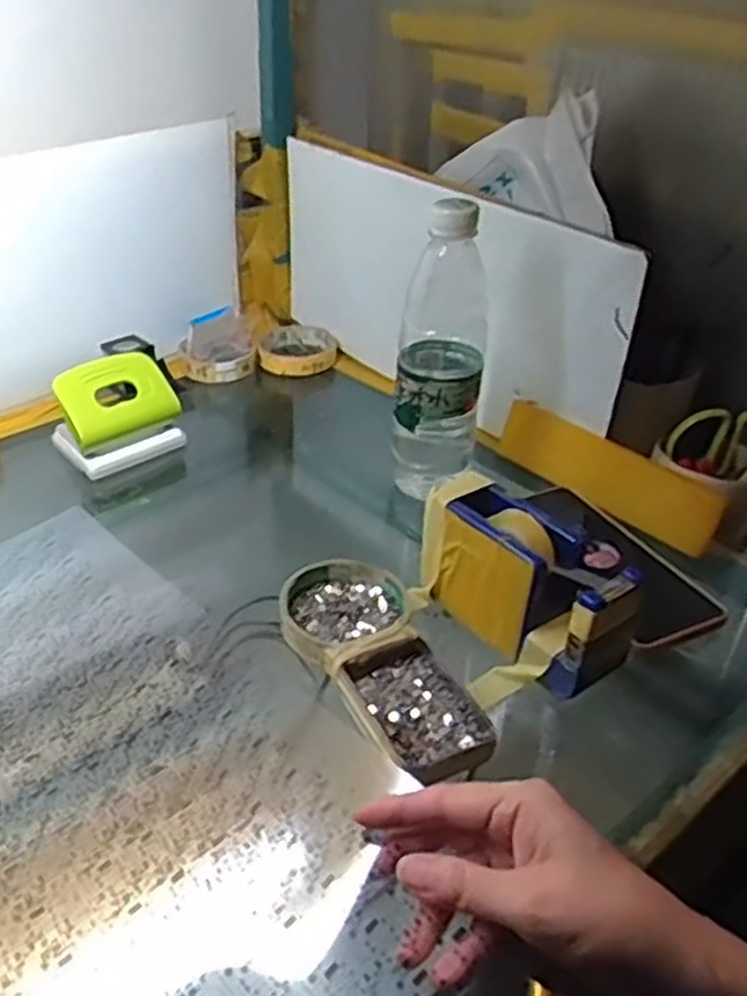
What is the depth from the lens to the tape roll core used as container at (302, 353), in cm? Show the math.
Edge pixels: (257, 350), (338, 350)
Physical span parallel to the image plane ≈ 8.9 cm
Span in pixels = 338 - 257 = 81 px
Focal length ≈ 810 px
Depth = focal length · physical span / span in pixels = 810 · 8.9 / 81 = 89.0 cm
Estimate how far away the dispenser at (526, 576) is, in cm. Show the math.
Edge pixels: (486, 478), (486, 710)
Physical span parallel to the image plane ≈ 14.4 cm
Span in pixels = 710 - 478 = 232 px
Depth = focal length · physical span / span in pixels = 810 · 14.4 / 232 = 50.3 cm
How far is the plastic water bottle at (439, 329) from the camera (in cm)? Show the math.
Edge pixels: (452, 197), (423, 500)
Physical span parallel to the image plane ≈ 22.9 cm
Span in pixels = √((452 - 423)² + (500 - 197)²) = 304 px
Depth = focal length · physical span / span in pixels = 810 · 22.9 / 304 = 61.0 cm
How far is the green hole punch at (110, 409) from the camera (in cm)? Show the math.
Edge pixels: (52, 442), (176, 392)
Physical span parallel to the image plane ≈ 11.8 cm
Span in pixels = √((176 - 52)² + (442 - 392)²) = 134 px
Depth = focal length · physical span / span in pixels = 810 · 11.8 / 134 = 71.3 cm
